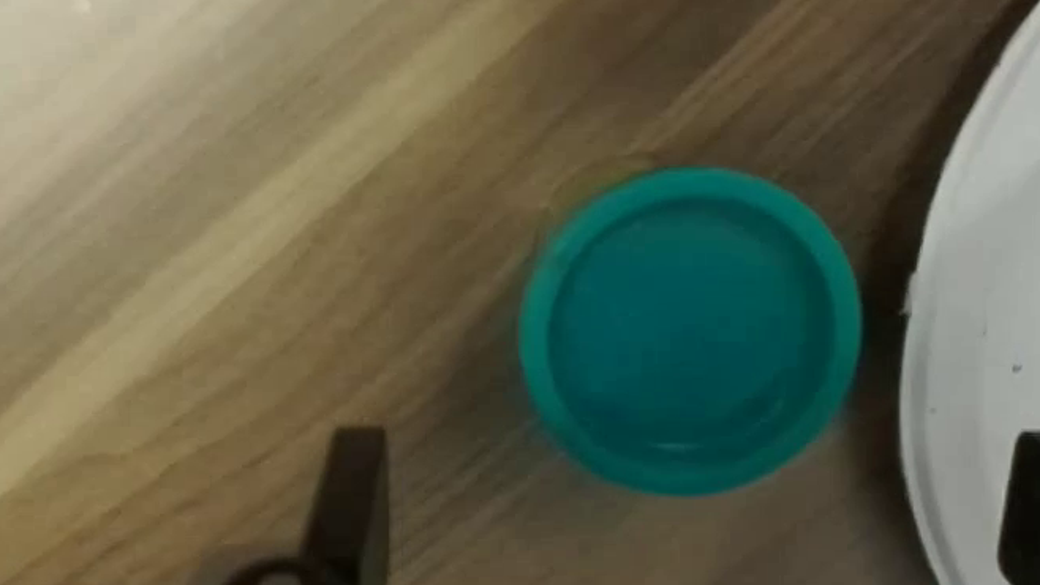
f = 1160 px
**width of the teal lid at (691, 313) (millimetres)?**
I'd put it at 50 millimetres.

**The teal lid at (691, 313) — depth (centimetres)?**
Close to 17.3 centimetres.

